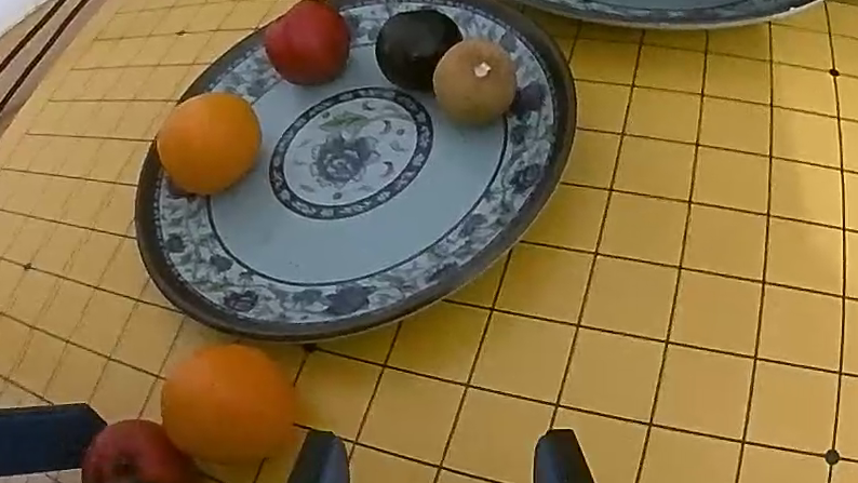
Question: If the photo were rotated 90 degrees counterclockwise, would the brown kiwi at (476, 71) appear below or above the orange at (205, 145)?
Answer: above

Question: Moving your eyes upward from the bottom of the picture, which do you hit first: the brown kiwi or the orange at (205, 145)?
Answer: the orange

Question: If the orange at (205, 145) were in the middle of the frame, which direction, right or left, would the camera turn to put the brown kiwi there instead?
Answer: right

